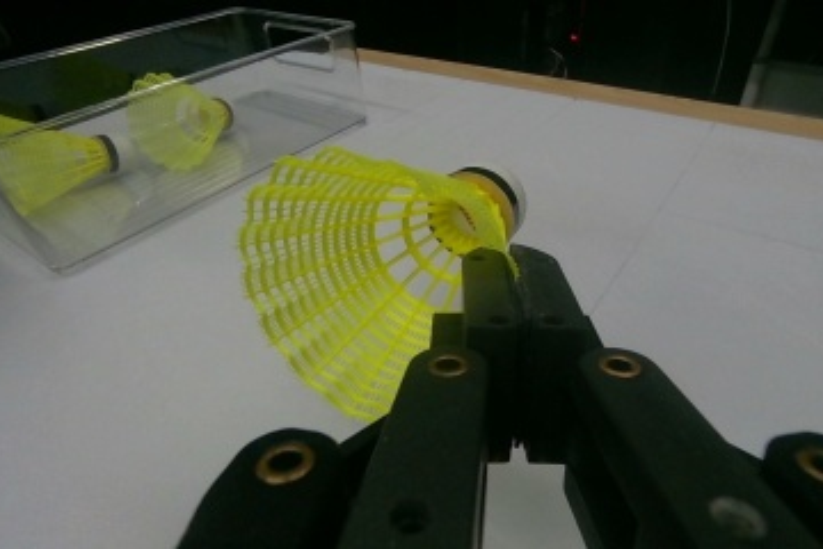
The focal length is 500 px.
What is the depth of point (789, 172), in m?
0.323
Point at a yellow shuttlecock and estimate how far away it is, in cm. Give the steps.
Location: (179, 120)
Edges: (128, 102), (212, 142)
Size in the image = √((212 − 128)² + (142 − 102)²) = 93 px
Real size ≈ 5.2 cm
Distance from the camera = focal length × real size / size in the image = 500 × 5.2 / 93 = 28.0 cm
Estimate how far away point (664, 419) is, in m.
0.060
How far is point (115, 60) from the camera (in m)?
0.373
